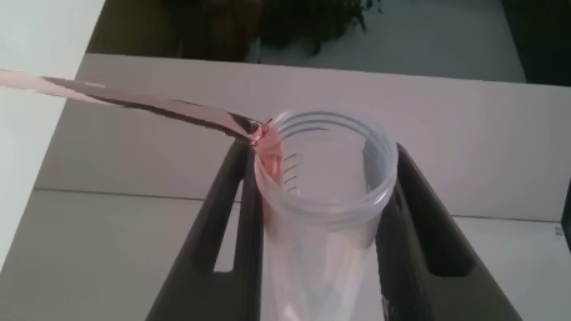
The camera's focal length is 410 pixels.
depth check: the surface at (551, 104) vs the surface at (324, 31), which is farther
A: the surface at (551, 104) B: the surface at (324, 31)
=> B
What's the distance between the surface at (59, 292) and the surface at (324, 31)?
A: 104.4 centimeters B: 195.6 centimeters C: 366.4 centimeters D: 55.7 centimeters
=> C
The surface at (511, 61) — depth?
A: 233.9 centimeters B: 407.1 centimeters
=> B
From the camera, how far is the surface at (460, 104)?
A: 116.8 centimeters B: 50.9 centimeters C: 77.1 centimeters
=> A
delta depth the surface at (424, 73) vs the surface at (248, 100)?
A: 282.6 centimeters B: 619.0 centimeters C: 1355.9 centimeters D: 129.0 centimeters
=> A
